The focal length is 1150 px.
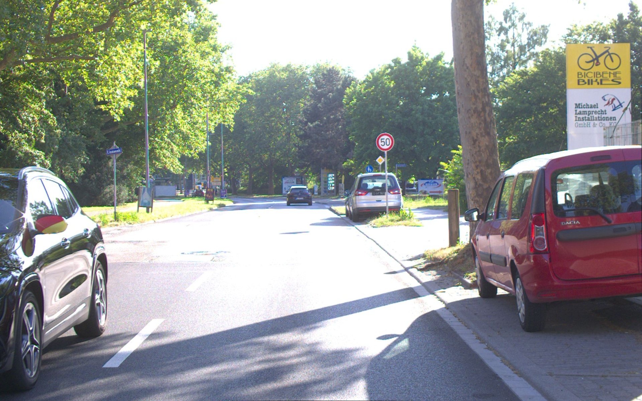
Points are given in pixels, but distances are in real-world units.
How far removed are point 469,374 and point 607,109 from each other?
24552mm

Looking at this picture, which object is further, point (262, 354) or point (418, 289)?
point (418, 289)

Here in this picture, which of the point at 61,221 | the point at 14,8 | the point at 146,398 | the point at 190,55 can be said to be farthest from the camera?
the point at 190,55

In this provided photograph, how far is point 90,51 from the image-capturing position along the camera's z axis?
172 ft

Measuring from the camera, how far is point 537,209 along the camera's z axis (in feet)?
33.6

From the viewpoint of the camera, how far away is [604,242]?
32.9 feet

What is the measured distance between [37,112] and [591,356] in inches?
1800

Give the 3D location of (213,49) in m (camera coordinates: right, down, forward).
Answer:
(-6.69, -9.31, 72.85)

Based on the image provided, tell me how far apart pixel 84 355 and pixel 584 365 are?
410 cm

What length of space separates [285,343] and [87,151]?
56253mm

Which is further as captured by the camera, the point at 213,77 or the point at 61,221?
the point at 213,77

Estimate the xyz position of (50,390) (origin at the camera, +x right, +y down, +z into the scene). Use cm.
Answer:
(-189, 136, 808)

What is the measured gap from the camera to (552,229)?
10.0m

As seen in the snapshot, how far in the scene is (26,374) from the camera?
8216 mm

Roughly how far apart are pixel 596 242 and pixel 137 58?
3936cm

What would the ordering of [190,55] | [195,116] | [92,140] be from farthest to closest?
[195,116], [190,55], [92,140]

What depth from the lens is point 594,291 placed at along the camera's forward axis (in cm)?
998

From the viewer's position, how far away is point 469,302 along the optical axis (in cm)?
1330

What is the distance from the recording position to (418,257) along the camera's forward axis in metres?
20.7

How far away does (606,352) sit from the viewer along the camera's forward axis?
30.9 feet

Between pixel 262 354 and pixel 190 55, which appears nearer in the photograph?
pixel 262 354

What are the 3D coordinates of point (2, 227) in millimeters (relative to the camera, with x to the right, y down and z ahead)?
(-2718, 262, 9836)

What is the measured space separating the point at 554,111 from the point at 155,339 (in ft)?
201
